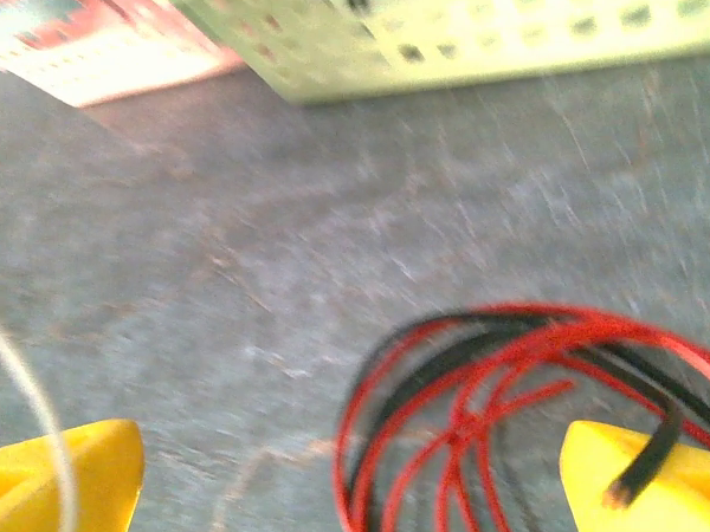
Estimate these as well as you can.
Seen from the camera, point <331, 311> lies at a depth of 7 in.
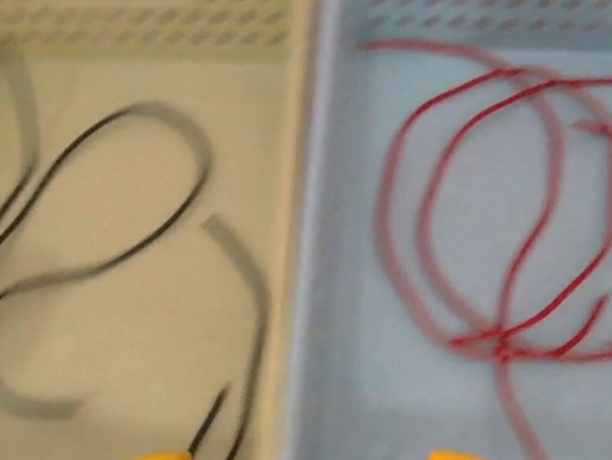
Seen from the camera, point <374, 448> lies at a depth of 11 in.
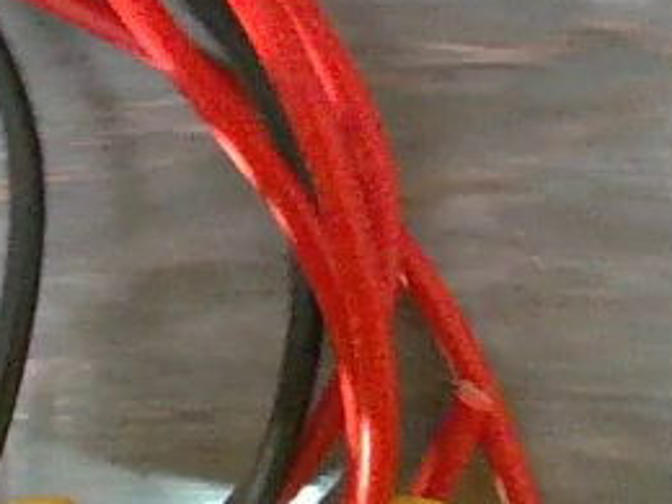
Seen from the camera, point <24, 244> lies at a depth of 4 in.
